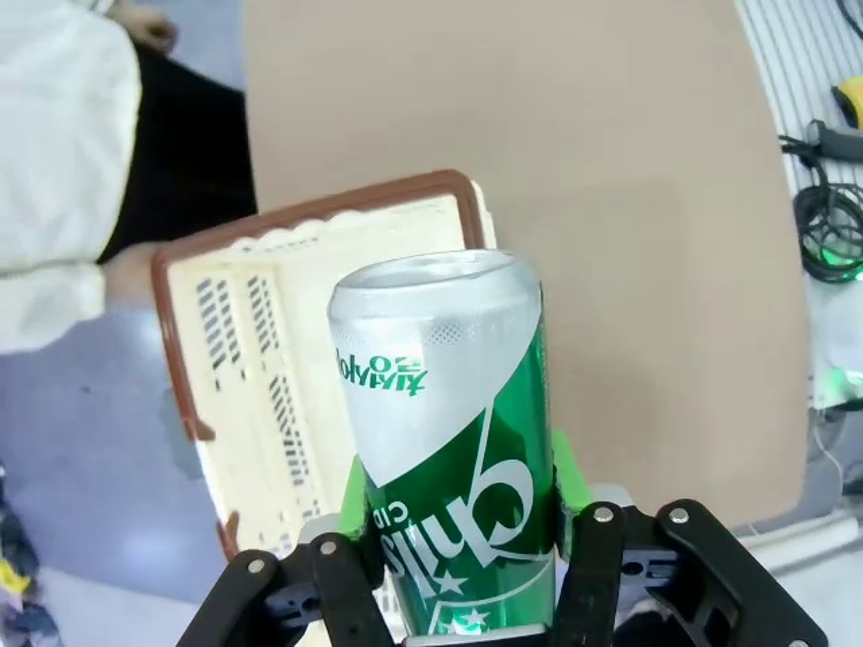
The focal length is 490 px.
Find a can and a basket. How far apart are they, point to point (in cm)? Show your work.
Can: at (438, 340), depth ≈ 9.7 cm
Basket: at (244, 286), depth ≈ 45.2 cm
Difference in the image plane ≈ 18.9 cm
Depth difference = 45.2 − 9.7 = 35.5 cm
Distance = √(difference in the image plane² + depth difference²) = √(18.9² + 35.5²) = 40.2 cm
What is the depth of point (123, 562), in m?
1.573
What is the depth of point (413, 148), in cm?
49.1
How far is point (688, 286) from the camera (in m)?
0.459
